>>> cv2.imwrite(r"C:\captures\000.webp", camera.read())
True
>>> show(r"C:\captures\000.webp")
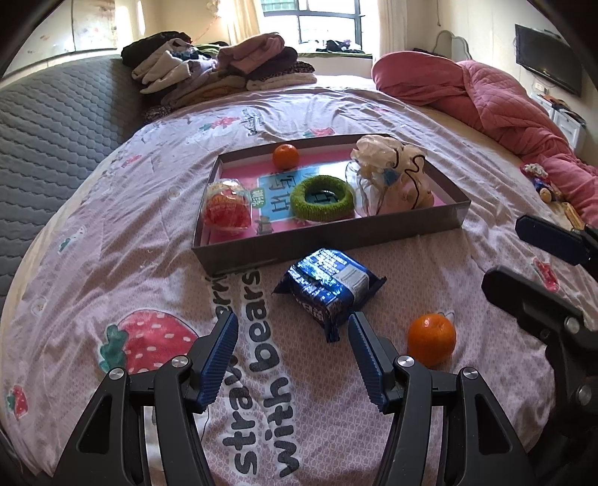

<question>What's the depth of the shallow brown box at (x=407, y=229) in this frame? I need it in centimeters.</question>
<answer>The estimated depth of the shallow brown box at (x=407, y=229) from the camera is 21.3 cm.</answer>
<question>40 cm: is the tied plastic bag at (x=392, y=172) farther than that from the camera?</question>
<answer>no</answer>
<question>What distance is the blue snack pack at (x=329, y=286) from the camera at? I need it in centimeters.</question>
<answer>In camera coordinates, the blue snack pack at (x=329, y=286) has a depth of 15.6 cm.</answer>
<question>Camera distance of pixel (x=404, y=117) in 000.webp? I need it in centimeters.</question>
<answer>Relative to the camera, pixel (x=404, y=117) in 000.webp sits at a depth of 51.1 cm.</answer>
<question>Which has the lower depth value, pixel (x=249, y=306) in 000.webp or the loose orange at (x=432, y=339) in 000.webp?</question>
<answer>Depth-wise, of pixel (x=249, y=306) in 000.webp and the loose orange at (x=432, y=339) in 000.webp, the nearer is the loose orange at (x=432, y=339) in 000.webp.</answer>
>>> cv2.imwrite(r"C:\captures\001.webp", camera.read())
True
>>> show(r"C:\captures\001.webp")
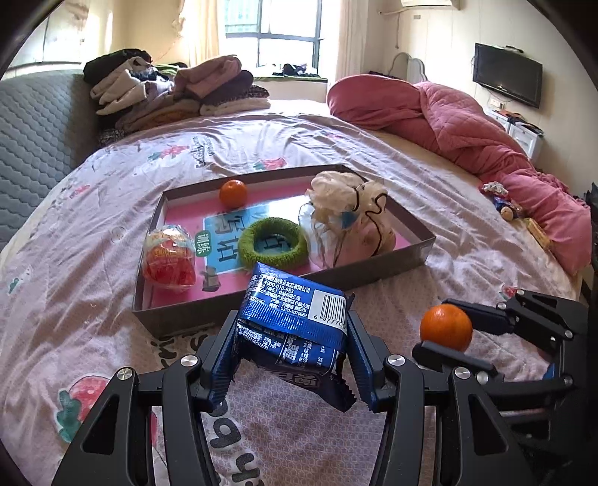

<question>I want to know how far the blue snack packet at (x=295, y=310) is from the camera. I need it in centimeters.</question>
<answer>The z-distance from the camera to the blue snack packet at (x=295, y=310) is 10.4 cm.</answer>
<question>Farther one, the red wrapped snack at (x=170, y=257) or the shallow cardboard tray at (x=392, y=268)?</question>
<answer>Looking at the red wrapped snack at (x=170, y=257) and the shallow cardboard tray at (x=392, y=268), the one further back is the shallow cardboard tray.</answer>
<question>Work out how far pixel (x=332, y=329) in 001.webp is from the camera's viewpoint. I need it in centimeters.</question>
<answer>The distance from the camera to pixel (x=332, y=329) in 001.webp is 9.9 cm.</answer>
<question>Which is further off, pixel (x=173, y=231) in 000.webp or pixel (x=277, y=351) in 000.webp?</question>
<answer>Checking pixel (x=173, y=231) in 000.webp against pixel (x=277, y=351) in 000.webp, the farther from the camera turns out to be pixel (x=173, y=231) in 000.webp.</answer>
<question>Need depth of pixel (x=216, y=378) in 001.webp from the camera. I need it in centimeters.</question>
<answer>The distance between the lens and pixel (x=216, y=378) in 001.webp is 7.3 cm.</answer>
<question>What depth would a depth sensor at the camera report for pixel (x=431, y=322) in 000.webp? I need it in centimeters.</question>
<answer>The distance from the camera to pixel (x=431, y=322) in 000.webp comes out to 13.5 cm.</answer>
